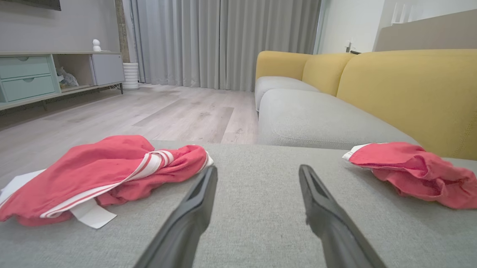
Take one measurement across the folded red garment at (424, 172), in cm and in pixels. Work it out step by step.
Real size ≈ 6.0 cm
Opposite edges: (413, 196), (434, 154)
Apparent size = sqrt((434 - 413)^2 + (196 - 154)^2) = 47 px
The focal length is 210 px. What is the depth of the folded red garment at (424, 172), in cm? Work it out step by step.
Distance = focal length * real size / apparent size = 210 * 6.0 / 47 = 26.8 cm
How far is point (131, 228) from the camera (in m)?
0.226
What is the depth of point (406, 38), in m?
1.361
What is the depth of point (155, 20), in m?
3.285
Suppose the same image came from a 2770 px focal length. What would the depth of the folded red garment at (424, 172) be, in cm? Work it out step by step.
Distance = focal length * real size / apparent size = 2770 * 6.0 / 47 = 353.6 cm
